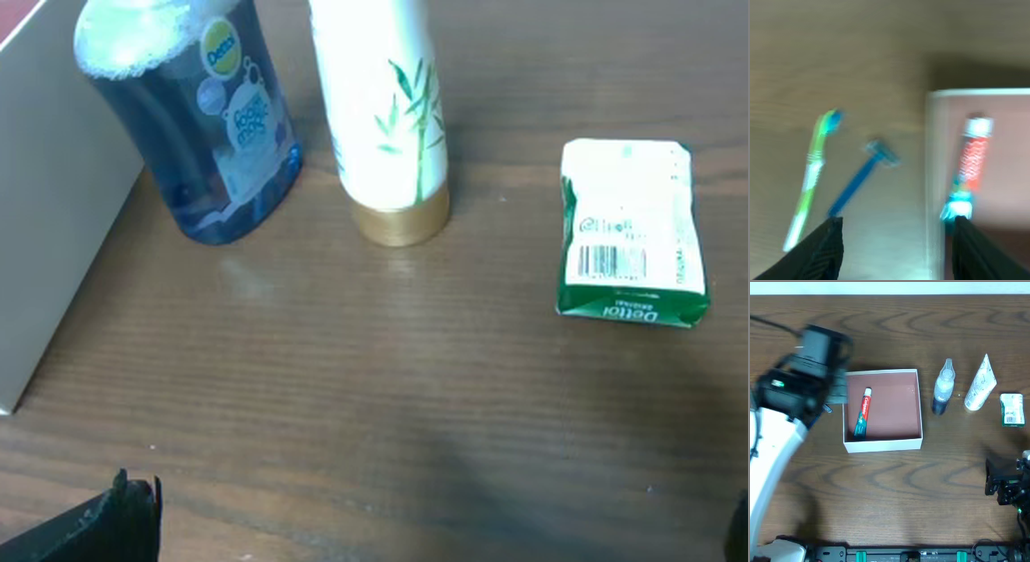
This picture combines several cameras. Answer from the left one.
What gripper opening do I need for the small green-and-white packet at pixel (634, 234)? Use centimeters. 5.2
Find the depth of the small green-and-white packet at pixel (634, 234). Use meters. 0.233
